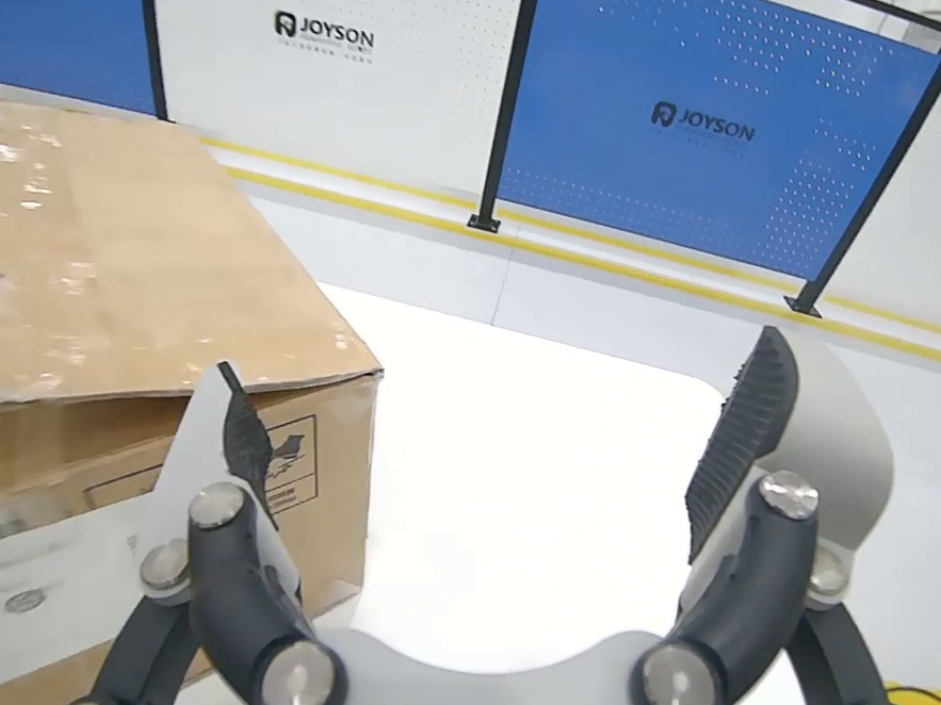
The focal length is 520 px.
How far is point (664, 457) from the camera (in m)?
0.446
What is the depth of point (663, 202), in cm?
213.9
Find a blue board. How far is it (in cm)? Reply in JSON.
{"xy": [702, 116], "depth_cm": 193.9}
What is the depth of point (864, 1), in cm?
167.1
